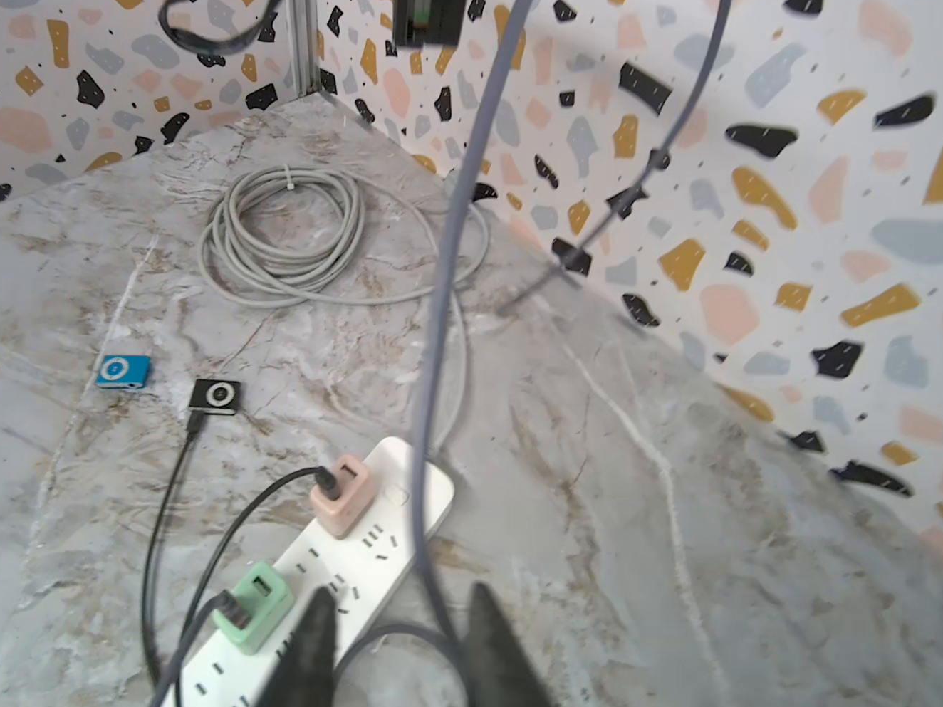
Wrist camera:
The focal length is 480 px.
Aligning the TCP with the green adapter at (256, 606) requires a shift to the left.
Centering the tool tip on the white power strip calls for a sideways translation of 2.4 centimeters left.
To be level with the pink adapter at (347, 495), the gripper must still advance 18.0 centimeters.
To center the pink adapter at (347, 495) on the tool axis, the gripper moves 3.9 centimeters left and 14.3 centimeters down.
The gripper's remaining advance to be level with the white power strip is 18.8 centimeters.
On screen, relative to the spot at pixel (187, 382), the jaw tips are lower.
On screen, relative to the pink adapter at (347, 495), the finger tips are lower.
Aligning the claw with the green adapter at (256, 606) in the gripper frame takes 8.7 centimeters left and 16.8 centimeters down.
